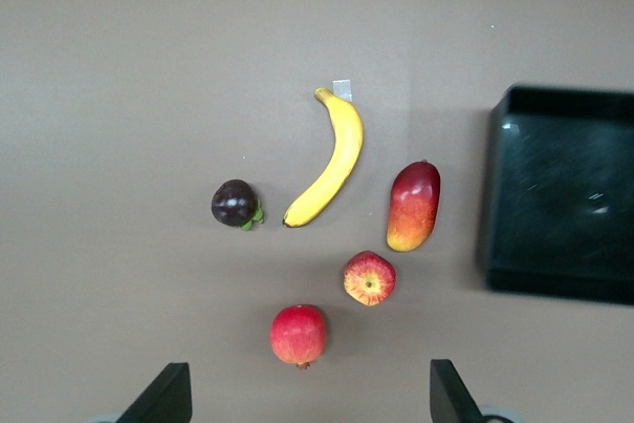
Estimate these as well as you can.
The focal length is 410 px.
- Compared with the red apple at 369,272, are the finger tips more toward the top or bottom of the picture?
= bottom
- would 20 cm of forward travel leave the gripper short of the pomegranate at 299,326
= yes
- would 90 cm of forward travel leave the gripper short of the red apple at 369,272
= no
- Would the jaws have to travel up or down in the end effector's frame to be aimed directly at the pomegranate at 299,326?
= down
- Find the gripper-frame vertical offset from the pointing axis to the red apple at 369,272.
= down 4.0 cm
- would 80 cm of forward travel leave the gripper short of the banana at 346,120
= no
